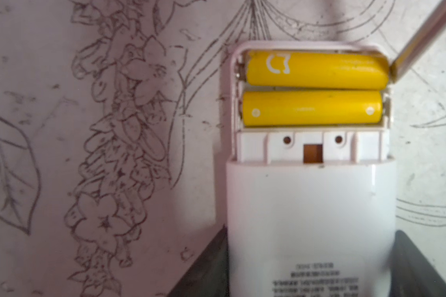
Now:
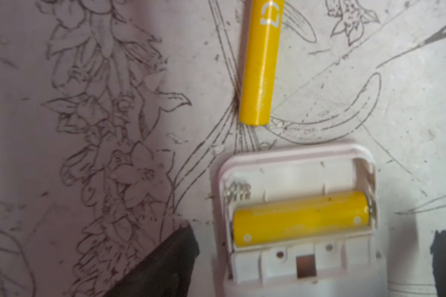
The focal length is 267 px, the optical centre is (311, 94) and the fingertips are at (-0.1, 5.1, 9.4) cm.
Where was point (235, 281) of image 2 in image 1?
[239, 160]
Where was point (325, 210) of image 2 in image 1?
[338, 96]
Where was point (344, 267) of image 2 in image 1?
[353, 160]
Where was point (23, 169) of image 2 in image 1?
[35, 60]
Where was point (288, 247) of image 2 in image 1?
[296, 132]
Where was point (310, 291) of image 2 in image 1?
[316, 176]
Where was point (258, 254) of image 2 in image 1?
[264, 135]
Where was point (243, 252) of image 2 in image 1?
[249, 132]
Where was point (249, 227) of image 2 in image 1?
[257, 103]
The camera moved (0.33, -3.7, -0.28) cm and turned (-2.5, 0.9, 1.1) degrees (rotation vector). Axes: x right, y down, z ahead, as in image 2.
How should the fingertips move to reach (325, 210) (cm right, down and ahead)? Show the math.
Same point in image 1: (338, 96)
Lens distortion: small
With the camera's turn undone = (338, 96) rotated by (2.5, -0.9, -1.1) degrees = (334, 84)
Disparity in y = 84 - 210 = -126 px
Pixels from centre = 84 - 94 = -10 px
Depth = (focal length * move down - pixels from centre * move ahead) / disparity = (267 * (-3.7) - (-10) * (-0.28)) / (-126) = (-987.9 - 2.8) / (-126) = -990.7 / (-126) = 7.9 cm
Right of the camera ≈ 0.4 cm
Down from the camera ≈ 3.2 cm
From the fingertips = (right, down, depth) - fingertips = (0.4, 3.2, 7.9) - (-0.1, 5.1, 9.4) = (0.5, -1.9, -1.5) cm
If I closed now, would that point be between the fingertips? no
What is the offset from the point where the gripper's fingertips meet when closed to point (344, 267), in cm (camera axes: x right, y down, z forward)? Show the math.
Same point in image 1: (353, 160)
Lens distortion: small
With the camera's turn undone = (353, 160) rotated by (2.5, -0.9, -1.1) degrees = (349, 147)
Disparity in y = 147 - 267 = -120 px
Pixels from centre = 147 - 94 = 53 px
Depth = (focal length * move down - pixels from centre * move ahead) / disparity = (267 * (-3.7) - 53 * (-0.28)) / (-120) = (-987.9 - (-14.84)) / (-120) = -973.06 / (-120) = 8.1 cm
Right of the camera ≈ 1.0 cm
Down from the camera ≈ 4.9 cm
From the fingertips = (right, down, depth) - fingertips = (1.0, 4.9, 8.1) - (-0.1, 5.1, 9.4) = (1.1, -0.2, -1.3) cm
If I closed now, would that point be between the fingertips? yes
